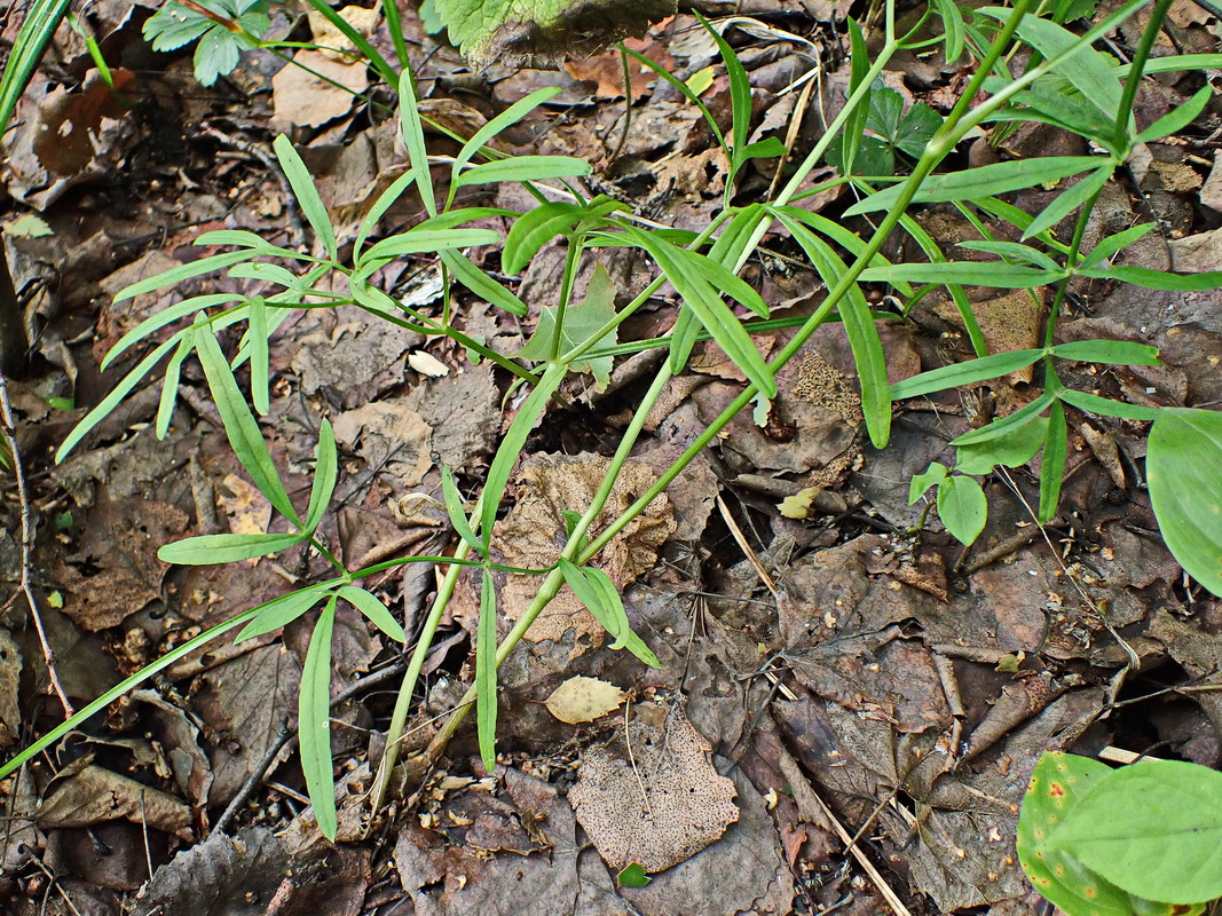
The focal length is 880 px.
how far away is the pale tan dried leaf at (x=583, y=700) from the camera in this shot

That's 219 millimeters.

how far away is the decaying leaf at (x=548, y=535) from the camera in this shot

That's 240 millimeters.

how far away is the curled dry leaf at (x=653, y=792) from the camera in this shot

That's 208 millimeters.

